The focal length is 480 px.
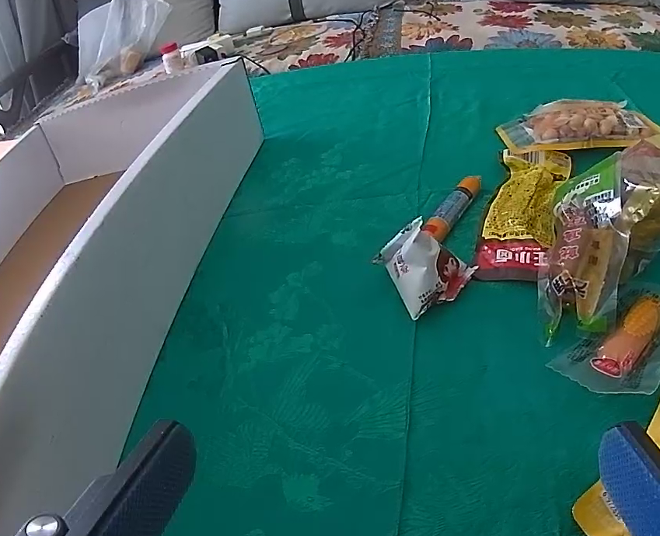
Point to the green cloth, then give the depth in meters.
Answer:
(309, 374), 0.274 meters

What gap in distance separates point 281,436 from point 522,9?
1227 millimetres

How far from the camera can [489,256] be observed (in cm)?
30.4

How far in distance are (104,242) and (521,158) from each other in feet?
1.040

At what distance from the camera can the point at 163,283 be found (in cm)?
32.7

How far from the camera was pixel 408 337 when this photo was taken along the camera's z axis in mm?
277

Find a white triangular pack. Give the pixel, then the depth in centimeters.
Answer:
(424,268), 27.6 centimeters

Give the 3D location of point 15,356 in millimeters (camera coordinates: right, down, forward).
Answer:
(-152, 40, 192)

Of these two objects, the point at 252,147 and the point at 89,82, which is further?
the point at 89,82

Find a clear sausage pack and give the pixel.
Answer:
(625, 338)

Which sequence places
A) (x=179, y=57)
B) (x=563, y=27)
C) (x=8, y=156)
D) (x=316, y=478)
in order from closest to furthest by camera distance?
1. (x=316, y=478)
2. (x=8, y=156)
3. (x=563, y=27)
4. (x=179, y=57)

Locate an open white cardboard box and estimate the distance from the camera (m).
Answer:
[139,234], 0.301 m

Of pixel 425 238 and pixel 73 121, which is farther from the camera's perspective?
pixel 73 121

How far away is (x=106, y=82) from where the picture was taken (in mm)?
1304

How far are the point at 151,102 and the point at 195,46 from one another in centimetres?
80.1

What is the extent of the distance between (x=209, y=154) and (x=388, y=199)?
0.519ft

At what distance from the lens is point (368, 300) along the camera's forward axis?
30.6 cm

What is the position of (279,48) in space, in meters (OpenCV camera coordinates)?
(-0.135, -0.533, 1.083)

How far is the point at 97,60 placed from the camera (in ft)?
4.393

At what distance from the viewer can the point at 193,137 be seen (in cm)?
37.3

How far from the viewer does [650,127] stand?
344 millimetres

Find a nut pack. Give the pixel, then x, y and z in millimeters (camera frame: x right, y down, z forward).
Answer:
[579,121], at (214, -131, 365)

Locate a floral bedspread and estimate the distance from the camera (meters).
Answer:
[543, 33], 0.872 meters
